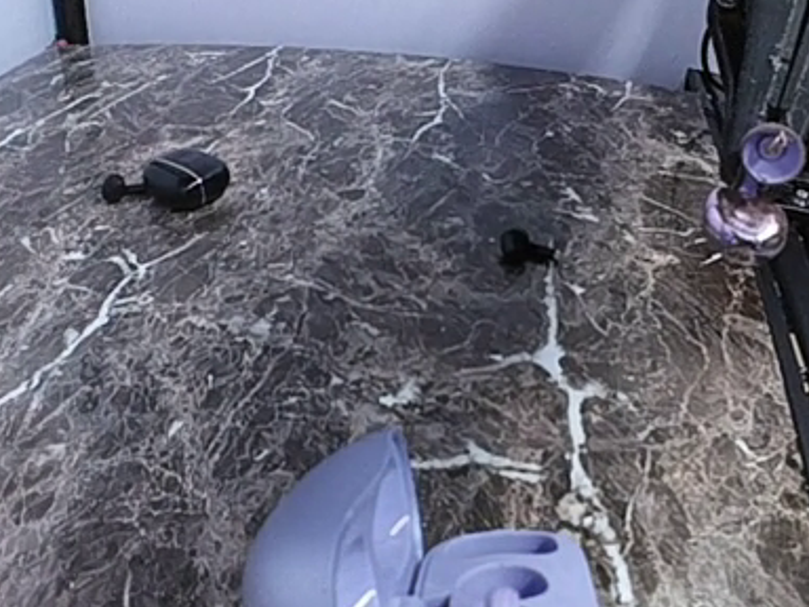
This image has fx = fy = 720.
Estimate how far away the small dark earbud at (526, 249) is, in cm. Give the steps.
Real span ≈ 3.0 cm
Opposite edges: (500, 249), (555, 249)
Span in the image = 555 - 500 = 55 px
Distance from the camera = focal length * real span / span in the image = 720 * 3.0 / 55 = 39.3 cm
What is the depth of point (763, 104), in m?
0.137
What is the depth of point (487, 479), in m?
0.266
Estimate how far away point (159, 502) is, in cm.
24.1
